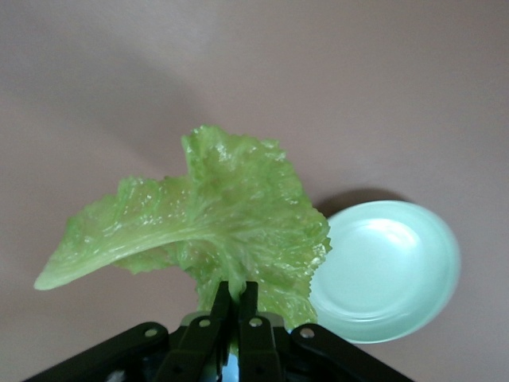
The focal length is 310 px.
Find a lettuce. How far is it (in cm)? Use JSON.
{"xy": [208, 226], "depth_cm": 15.5}
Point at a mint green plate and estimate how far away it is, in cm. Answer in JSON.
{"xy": [386, 270], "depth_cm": 39.4}
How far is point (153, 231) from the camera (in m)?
0.15
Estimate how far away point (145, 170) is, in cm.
35.8
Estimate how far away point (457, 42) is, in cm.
32.7
